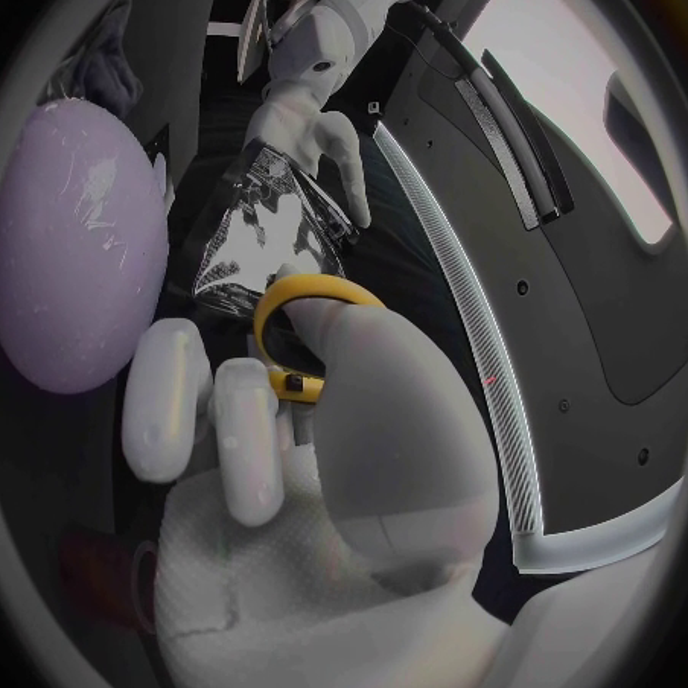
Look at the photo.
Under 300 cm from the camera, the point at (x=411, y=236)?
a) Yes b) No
a)

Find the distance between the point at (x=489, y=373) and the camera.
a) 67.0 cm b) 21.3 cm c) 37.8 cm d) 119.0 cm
d)

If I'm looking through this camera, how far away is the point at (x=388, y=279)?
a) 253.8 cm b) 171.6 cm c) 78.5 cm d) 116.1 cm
d)

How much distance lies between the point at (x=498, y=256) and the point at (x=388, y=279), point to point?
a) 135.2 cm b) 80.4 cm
b)

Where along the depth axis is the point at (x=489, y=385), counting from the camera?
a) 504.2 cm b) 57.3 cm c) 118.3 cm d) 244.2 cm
c)

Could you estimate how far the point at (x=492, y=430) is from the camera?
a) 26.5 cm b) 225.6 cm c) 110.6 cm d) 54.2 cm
c)

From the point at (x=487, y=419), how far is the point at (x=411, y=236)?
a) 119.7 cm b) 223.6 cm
a)

